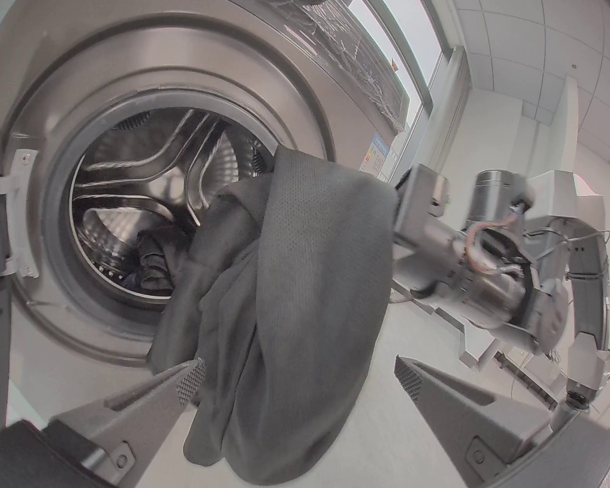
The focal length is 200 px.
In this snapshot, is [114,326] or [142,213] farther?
[142,213]

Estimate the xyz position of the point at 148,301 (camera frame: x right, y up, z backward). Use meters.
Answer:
(-0.246, -0.087, -0.256)

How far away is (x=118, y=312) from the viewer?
190mm

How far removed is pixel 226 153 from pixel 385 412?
39.07 inches

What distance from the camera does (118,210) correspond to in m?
0.341

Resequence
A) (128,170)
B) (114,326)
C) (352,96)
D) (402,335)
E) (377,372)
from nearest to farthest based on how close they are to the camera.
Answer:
(114,326)
(352,96)
(128,170)
(377,372)
(402,335)

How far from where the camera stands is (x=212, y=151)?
1.370ft

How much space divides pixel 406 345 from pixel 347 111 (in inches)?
54.10

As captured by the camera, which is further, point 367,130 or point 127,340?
point 367,130

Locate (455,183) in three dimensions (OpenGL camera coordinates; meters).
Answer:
(1.743, 0.727, -1.986)

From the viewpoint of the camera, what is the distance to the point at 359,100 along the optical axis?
253 mm

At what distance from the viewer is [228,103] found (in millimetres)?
167

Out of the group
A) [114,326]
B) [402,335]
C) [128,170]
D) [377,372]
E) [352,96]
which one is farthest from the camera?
[402,335]

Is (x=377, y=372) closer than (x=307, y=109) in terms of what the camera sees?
No

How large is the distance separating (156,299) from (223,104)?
29.4cm

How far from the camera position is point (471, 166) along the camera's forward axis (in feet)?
6.126

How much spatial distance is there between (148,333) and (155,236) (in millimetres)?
186

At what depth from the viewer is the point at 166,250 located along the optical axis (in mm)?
310

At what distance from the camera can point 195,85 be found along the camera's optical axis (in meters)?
0.142

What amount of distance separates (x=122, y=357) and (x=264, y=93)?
0.393 m

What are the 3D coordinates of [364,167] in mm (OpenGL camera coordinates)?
(101, 131, -328)

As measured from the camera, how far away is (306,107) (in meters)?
0.220

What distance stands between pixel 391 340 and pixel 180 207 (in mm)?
1301
